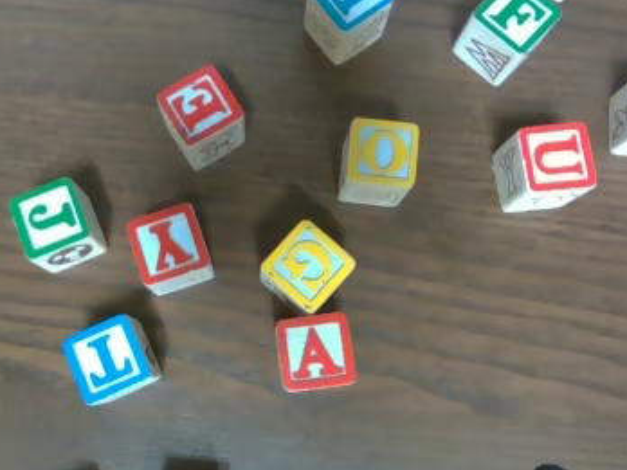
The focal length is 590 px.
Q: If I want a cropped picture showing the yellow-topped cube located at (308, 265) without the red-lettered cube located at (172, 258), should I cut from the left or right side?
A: left
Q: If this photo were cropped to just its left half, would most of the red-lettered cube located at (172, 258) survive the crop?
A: yes
